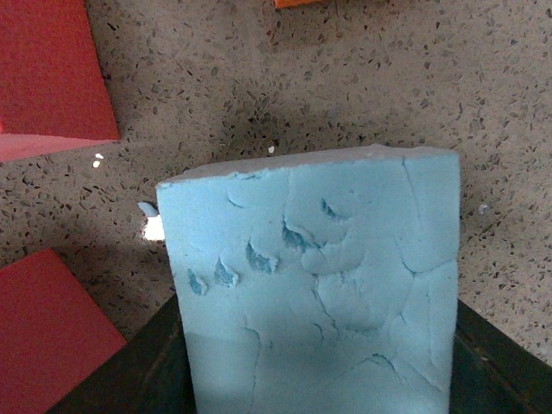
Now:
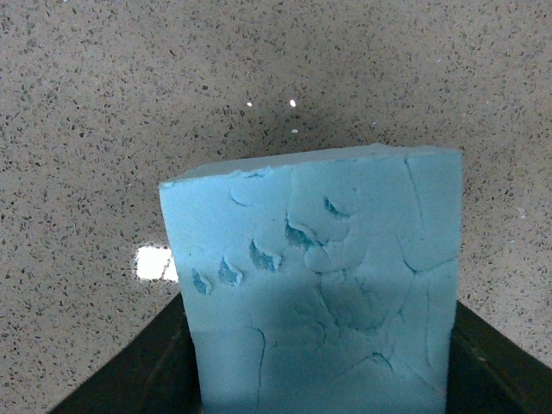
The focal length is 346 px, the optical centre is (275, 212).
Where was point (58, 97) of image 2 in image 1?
[494, 235]
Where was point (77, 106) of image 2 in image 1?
[511, 251]
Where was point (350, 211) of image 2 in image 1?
moved
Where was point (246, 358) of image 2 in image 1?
moved
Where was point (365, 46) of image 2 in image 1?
out of view
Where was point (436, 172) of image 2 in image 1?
moved
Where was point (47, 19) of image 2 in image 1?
[522, 136]
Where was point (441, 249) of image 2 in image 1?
moved
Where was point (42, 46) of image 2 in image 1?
[503, 168]
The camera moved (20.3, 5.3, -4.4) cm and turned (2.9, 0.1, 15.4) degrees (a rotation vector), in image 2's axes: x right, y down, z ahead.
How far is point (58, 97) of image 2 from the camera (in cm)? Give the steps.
Same point in image 1: (494, 235)
Lens distortion: small
Corrected for the turn = (494, 235) rotated by (-2.9, -0.1, -15.4) degrees = (494, 193)
Disparity in x = 494 - 58 = 436 px
Pixels from centre = 494 - 275 = 219 px
Depth = (focal length · move right - pixels from centre · move ahead) / disparity = (346 · 20.3 - 219 · (-4.4)) / 436 = (7023.8 - (-963.6)) / 436 = 7987.4 / 436 = 18.3 cm
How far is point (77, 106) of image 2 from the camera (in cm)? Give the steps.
Same point in image 1: (511, 251)
Lens distortion: small
Corrected for the turn = (511, 251) rotated by (-2.9, -0.1, -15.4) degrees = (515, 204)
Disparity in x = 515 - 77 = 438 px
Pixels from centre = 515 - 275 = 240 px
Depth = (focal length · move right - pixels from centre · move ahead) / disparity = (346 · 20.3 - 240 · (-4.4)) / 438 = (7023.8 - (-1056)) / 438 = 8079.8 / 438 = 18.4 cm
